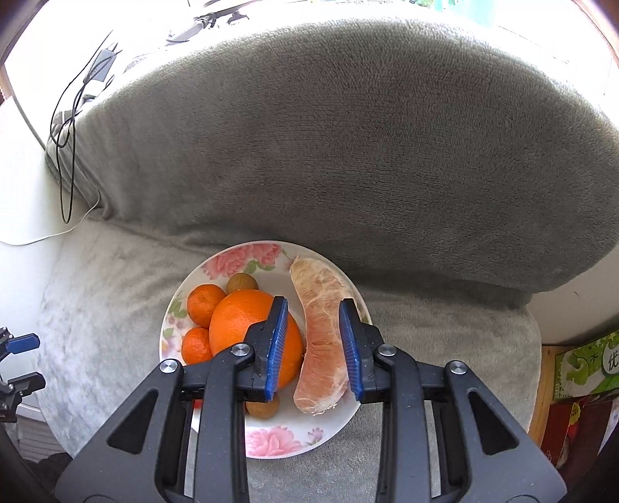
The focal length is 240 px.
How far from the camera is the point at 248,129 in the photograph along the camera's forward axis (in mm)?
120

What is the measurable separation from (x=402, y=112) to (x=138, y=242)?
1.128 ft

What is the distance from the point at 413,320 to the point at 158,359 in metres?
0.250

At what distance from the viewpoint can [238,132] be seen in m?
0.123

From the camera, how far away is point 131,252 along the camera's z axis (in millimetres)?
266

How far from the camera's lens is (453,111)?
7.4 centimetres

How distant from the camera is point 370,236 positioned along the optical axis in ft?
0.537

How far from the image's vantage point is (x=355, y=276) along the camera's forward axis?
20.6cm

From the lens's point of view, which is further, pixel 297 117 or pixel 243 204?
pixel 243 204

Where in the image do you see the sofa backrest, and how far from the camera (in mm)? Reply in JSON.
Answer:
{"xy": [348, 135], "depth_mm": 105}

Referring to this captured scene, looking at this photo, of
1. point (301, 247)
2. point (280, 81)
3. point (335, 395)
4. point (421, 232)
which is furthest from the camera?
point (301, 247)

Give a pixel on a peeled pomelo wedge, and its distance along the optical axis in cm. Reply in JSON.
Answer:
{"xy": [320, 336], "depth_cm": 13.7}

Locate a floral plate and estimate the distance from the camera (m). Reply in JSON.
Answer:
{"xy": [232, 263], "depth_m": 0.206}

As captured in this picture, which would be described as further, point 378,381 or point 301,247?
point 301,247

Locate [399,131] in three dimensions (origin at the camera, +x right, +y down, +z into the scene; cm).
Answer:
(4.0, -5.1, 9.4)

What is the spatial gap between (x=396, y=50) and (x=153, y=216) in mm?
330

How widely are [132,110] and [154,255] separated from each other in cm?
18.8

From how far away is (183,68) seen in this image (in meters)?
0.092

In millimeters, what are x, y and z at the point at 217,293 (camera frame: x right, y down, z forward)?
(-75, 40, 178)

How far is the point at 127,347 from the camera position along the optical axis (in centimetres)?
19.7
